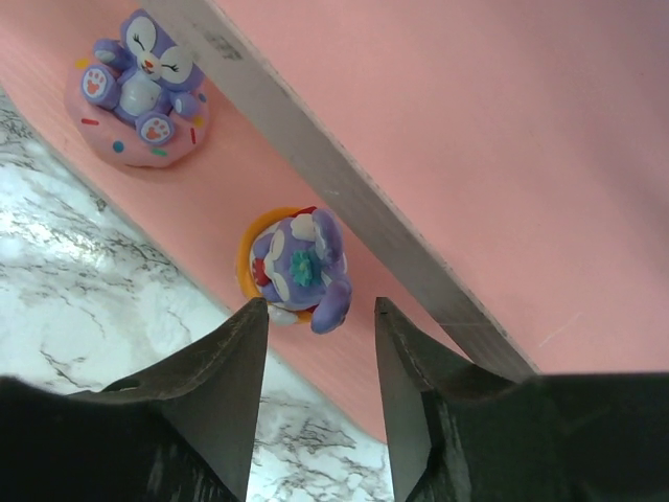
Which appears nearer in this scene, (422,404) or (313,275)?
(422,404)

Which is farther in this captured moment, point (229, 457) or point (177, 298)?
point (177, 298)

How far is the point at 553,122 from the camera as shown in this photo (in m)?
0.08

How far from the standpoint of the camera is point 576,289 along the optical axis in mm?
80

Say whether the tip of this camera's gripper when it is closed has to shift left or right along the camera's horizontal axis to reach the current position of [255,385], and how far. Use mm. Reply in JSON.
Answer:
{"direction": "left", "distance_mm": 19}

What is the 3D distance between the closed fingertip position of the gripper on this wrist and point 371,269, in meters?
0.11

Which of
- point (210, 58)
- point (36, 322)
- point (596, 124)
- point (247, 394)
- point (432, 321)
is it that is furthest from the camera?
point (432, 321)

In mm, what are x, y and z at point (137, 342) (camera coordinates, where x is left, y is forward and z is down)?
(106, 216, 47)

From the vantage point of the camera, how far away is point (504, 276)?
7.1 cm

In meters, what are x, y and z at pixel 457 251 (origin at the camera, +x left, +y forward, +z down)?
(-0.020, 0.067, 0.000)

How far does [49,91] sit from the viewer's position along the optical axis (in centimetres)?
18.9

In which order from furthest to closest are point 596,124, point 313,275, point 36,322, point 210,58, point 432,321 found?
point 432,321, point 36,322, point 313,275, point 596,124, point 210,58

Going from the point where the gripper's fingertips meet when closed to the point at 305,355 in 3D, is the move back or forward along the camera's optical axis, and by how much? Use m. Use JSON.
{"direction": "forward", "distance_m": 0.078}

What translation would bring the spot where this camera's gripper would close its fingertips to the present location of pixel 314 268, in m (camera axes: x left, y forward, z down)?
(0.002, 0.002, -0.014)

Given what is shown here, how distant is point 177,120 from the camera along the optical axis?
18.9 cm

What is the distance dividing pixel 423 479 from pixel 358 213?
0.05 m

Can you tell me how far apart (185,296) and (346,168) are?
0.634ft

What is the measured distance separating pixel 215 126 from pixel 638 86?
188mm

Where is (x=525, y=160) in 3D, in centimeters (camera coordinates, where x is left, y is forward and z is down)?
(-3.6, 7.8, -1.8)

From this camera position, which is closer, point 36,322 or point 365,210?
point 365,210

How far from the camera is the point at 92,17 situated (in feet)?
0.66

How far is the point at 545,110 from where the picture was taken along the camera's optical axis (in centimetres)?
8.2

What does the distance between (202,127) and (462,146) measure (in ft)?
0.54

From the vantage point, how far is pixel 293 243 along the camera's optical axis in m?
0.16

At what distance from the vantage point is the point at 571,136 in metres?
0.09

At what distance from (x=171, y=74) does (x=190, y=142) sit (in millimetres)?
34

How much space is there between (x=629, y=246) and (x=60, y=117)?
0.744 ft
